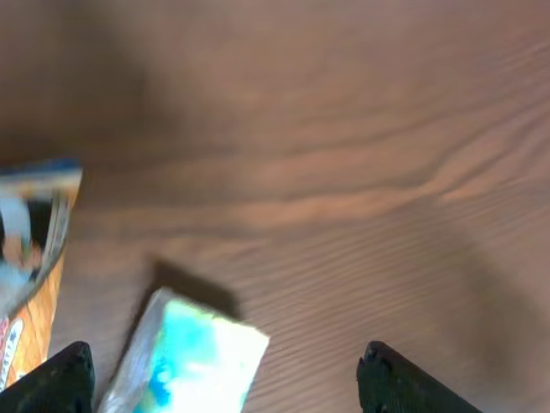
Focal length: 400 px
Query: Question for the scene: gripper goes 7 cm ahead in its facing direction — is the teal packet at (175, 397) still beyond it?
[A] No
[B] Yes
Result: A
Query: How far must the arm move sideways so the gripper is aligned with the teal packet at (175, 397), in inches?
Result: left by 0.7 in
